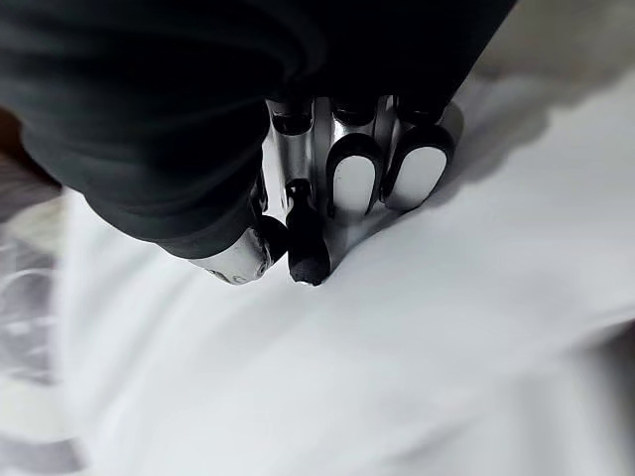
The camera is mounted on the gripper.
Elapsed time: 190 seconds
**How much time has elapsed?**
190 seconds have elapsed.

**Next, the distance between the white sheet @ (397, 327) and the surface at (211, 24). Measure in m.**
0.119

**Between the white sheet @ (397, 327) and the surface at (385, 110), which is nearer the lens?**
surface at (385, 110)

**The surface at (596, 99) — depth in m?**
0.117

**Does the gap between the lens and the surface at (211, 24) exceed 0.027 meters? Write 1 for yes and 0 for no.**
1

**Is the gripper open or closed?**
Mostly closed

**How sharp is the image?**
Fingers fairly clear, surroundings blurry

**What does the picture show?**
A black and silver robotic hand with its fingers against white fabric, with a blurry background around it.

